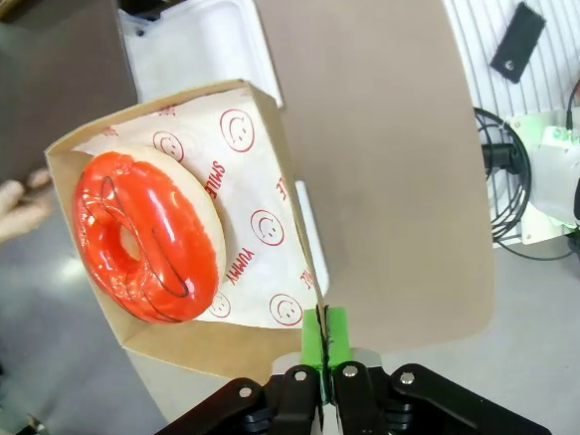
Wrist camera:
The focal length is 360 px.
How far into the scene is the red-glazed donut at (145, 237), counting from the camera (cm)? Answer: 14.0
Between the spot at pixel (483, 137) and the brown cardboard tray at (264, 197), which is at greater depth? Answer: spot at pixel (483, 137)
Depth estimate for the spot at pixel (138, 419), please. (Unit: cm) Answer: 210.4
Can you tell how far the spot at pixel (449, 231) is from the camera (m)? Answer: 0.474
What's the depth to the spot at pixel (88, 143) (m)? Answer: 0.165
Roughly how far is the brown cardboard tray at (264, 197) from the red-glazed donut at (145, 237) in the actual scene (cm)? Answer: 5.2
